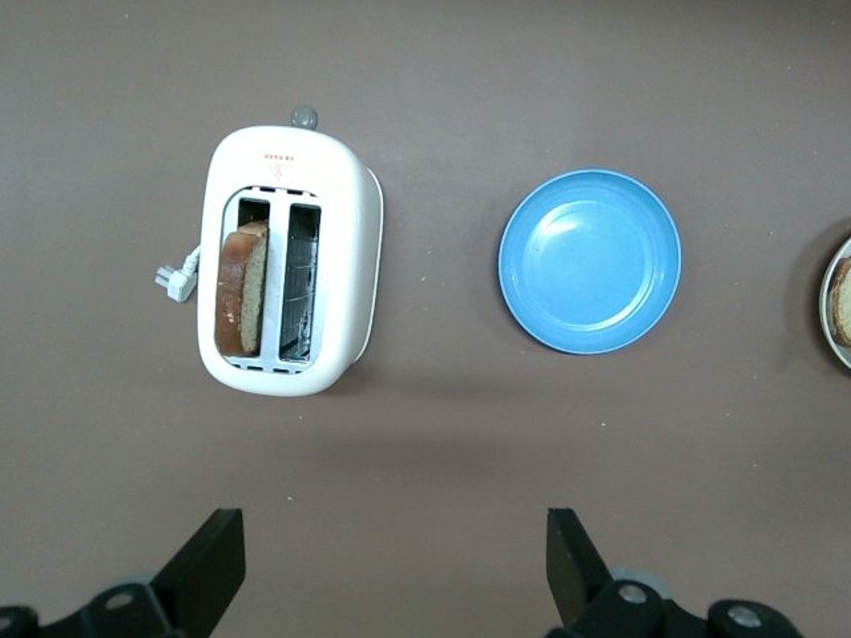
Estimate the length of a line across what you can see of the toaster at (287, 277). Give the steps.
Actual size ≈ 21.6 cm
Edge pixels: (279, 395), (299, 128)
Size in pixels = √((299 − 279)² + (395 − 128)²) = 268 px
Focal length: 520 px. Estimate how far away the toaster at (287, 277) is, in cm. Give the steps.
Depth = focal length × actual size ÷ size in pixels = 520 × 21.6 ÷ 268 = 41.9 cm
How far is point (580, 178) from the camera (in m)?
0.54
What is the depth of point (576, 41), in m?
0.55
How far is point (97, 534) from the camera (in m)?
0.61
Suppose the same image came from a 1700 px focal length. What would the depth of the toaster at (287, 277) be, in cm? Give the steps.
Depth = focal length × actual size ÷ size in pixels = 1700 × 21.6 ÷ 268 = 137.0 cm
